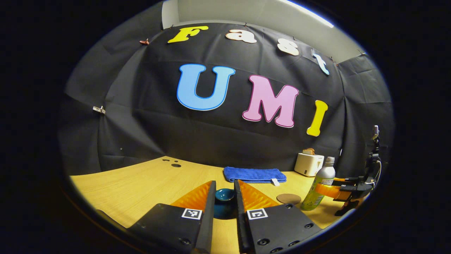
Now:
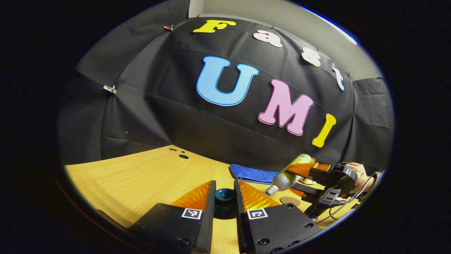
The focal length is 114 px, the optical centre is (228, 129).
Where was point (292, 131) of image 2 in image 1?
[282, 124]
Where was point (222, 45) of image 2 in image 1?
[196, 51]
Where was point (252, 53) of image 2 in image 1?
[226, 53]
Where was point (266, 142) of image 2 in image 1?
[256, 139]
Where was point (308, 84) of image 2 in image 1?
[289, 74]
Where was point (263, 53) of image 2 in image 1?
[237, 52]
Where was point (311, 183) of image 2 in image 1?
[313, 175]
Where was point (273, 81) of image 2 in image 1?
[252, 77]
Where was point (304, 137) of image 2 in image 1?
[296, 129]
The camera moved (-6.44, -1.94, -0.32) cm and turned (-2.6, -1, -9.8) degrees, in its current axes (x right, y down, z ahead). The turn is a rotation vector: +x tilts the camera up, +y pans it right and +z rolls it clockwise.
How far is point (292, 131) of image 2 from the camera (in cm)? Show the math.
Match in image 1: (282, 124)
Lens distortion: too large to triangulate
Estimated depth: about 67.5 cm
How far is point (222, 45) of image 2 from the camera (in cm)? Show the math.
Match in image 1: (196, 51)
Lens distortion: too large to triangulate
Estimated depth: about 58.6 cm
